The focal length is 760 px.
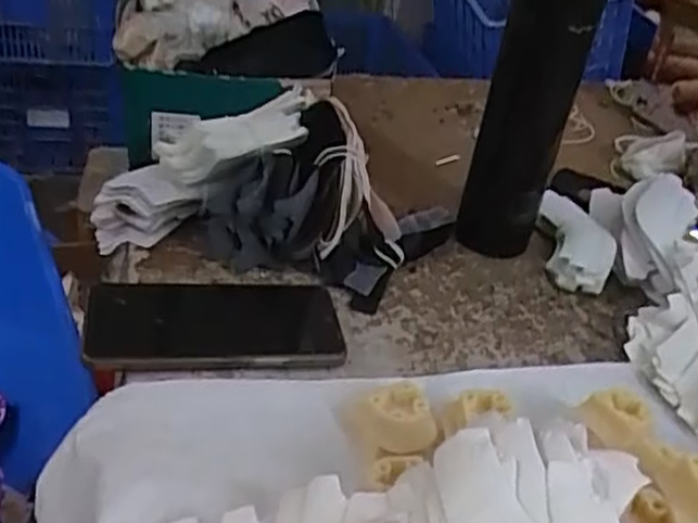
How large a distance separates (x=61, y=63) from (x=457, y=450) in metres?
1.646

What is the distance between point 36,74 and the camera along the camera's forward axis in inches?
69.11

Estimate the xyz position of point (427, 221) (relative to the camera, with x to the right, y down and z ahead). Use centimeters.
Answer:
(6.5, -3.3, 62.8)

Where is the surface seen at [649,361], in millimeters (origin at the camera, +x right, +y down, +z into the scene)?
(203, 68, 518)

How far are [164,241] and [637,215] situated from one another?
0.389 metres

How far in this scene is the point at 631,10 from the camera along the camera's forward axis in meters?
2.429

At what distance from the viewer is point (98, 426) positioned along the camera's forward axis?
0.419m

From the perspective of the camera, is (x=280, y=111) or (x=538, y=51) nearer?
(x=538, y=51)

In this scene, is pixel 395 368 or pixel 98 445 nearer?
pixel 98 445

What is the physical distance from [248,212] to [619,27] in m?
2.215

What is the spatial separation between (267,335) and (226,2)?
1.039ft

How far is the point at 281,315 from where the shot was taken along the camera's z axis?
0.519m

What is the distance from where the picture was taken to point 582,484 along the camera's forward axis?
31.5 cm

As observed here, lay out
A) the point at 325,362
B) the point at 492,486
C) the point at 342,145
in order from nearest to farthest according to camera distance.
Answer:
the point at 492,486, the point at 325,362, the point at 342,145

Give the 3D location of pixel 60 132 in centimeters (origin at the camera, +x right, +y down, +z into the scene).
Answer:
(-70.9, -31.6, 184.2)

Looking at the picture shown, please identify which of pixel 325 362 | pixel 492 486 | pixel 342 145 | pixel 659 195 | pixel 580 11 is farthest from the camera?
pixel 659 195

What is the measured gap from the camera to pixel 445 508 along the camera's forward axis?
1.025 feet

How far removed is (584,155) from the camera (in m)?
0.841

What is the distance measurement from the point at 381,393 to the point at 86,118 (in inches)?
63.51

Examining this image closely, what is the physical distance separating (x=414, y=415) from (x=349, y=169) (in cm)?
23.5

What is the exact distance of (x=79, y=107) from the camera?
1.841 meters

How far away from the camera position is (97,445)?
0.411m

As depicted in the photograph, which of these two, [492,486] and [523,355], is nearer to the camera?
[492,486]
